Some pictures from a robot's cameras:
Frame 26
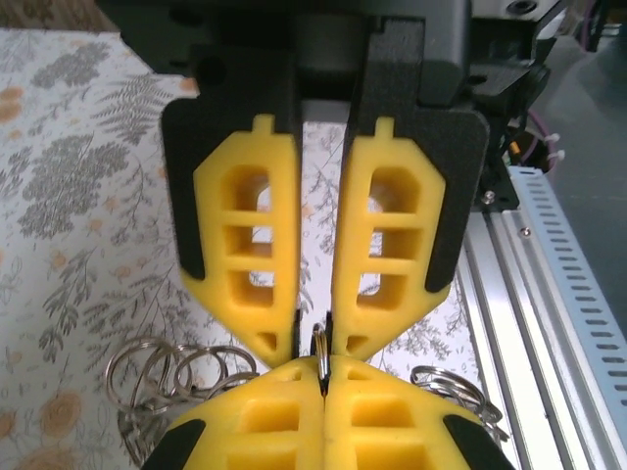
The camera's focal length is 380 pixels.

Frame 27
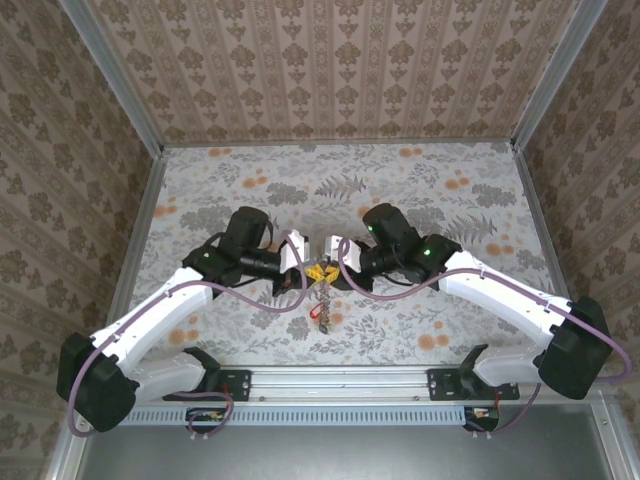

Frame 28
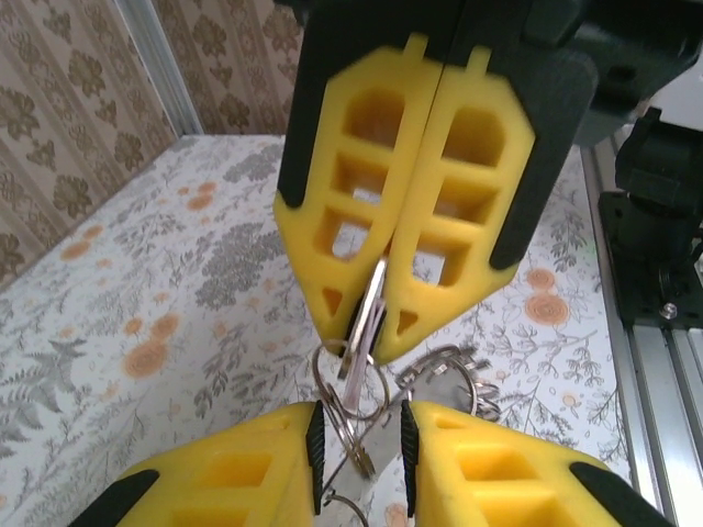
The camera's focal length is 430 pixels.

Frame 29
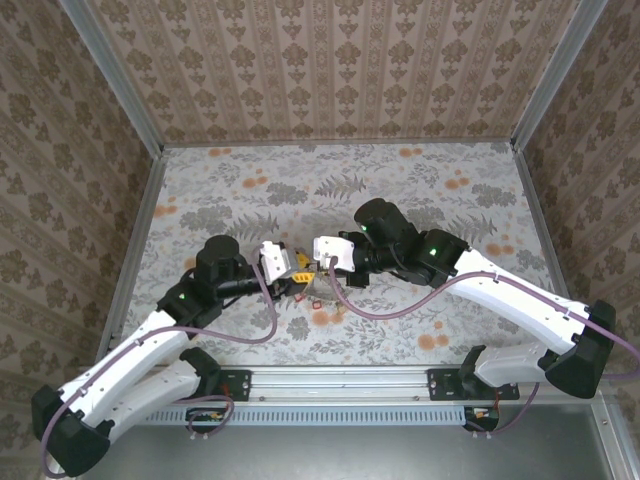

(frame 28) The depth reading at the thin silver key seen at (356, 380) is 8.4cm.
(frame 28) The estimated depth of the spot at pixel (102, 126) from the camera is 71.0cm.
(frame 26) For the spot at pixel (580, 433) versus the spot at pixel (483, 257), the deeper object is the spot at pixel (483, 257).
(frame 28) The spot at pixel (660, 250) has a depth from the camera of 40.1cm.
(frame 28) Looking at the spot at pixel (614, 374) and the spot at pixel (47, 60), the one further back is the spot at pixel (47, 60).
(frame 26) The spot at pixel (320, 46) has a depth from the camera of 7.6cm.
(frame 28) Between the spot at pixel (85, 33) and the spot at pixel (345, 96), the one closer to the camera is the spot at pixel (345, 96).
